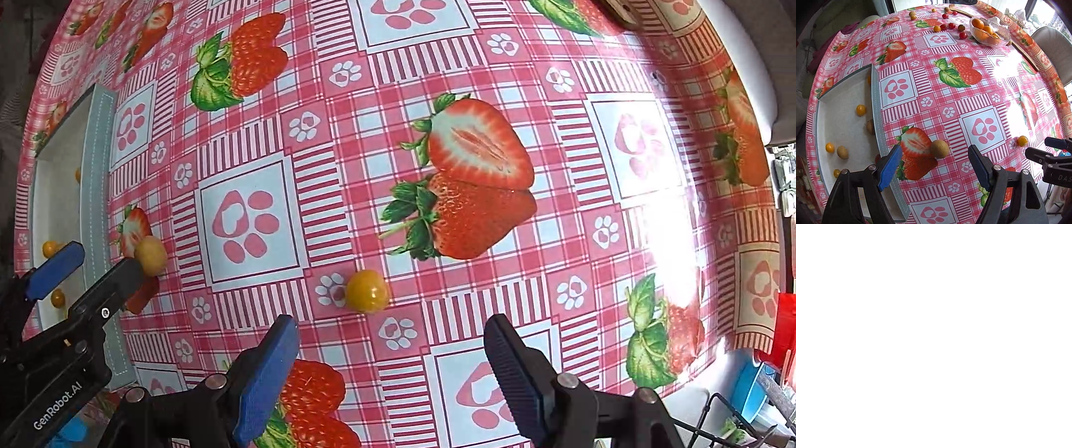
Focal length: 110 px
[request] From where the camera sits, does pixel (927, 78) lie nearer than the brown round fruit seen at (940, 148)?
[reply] No.
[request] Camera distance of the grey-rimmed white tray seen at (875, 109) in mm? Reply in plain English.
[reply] The grey-rimmed white tray seen at (875, 109) sits about 148 mm away.
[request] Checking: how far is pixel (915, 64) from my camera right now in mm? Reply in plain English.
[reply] Its depth is about 198 mm.
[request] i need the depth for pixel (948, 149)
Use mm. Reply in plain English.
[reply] It's 142 mm away.
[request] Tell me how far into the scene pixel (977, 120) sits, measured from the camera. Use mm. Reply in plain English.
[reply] About 167 mm from the camera.
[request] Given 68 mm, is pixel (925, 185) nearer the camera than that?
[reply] No.
